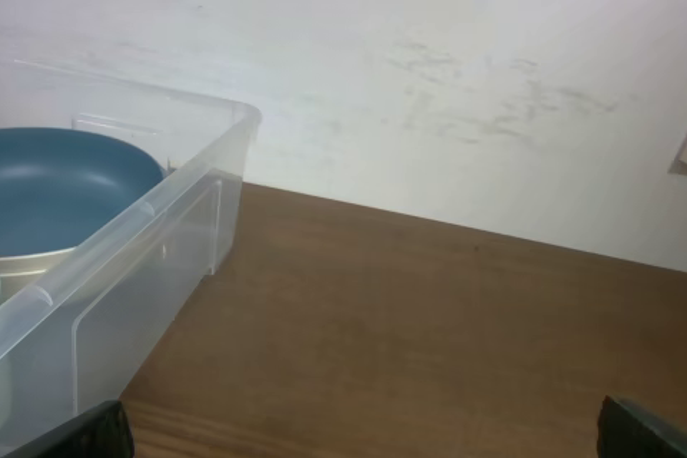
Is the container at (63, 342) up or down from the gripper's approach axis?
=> down
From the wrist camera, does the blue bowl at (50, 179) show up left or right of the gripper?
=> left
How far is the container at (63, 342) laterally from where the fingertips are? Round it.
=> left by 5 inches
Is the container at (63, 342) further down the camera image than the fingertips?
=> no
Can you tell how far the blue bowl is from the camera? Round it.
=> ~17 inches
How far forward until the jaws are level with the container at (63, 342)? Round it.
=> ~4 inches
